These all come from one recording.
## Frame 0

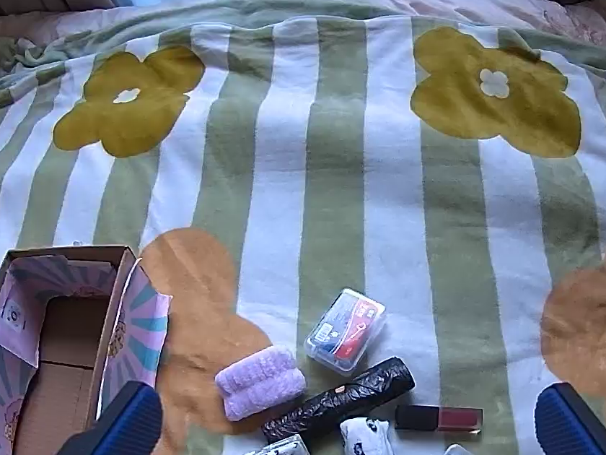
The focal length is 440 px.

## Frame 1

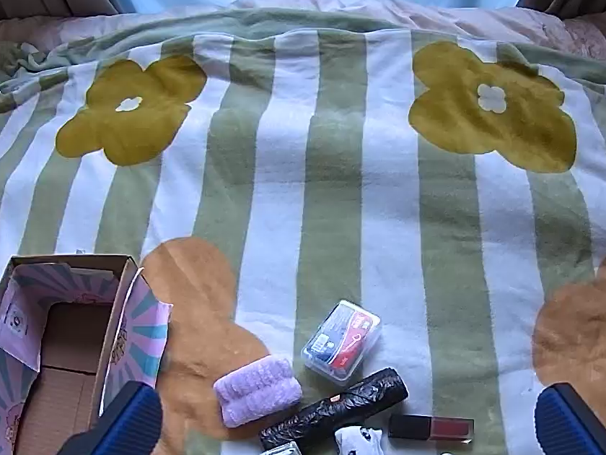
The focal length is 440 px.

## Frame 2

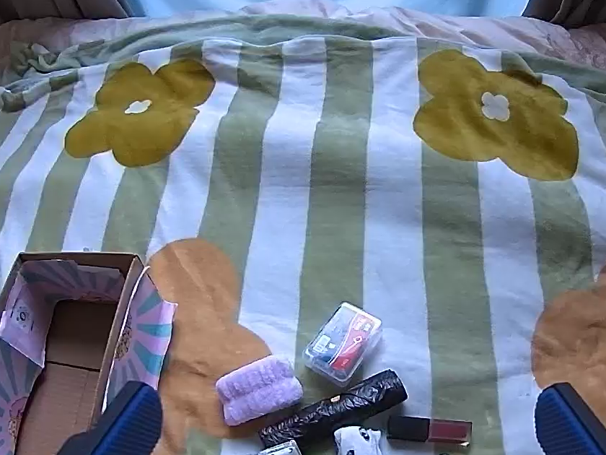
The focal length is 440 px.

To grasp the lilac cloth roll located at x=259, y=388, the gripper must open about 0.050 m.
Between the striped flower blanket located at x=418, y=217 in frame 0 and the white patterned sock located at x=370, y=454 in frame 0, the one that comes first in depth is the white patterned sock.
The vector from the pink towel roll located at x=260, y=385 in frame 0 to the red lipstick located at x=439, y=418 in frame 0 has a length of 0.167 m.
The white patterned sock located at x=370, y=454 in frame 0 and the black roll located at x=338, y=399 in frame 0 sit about 0.062 m from each other.
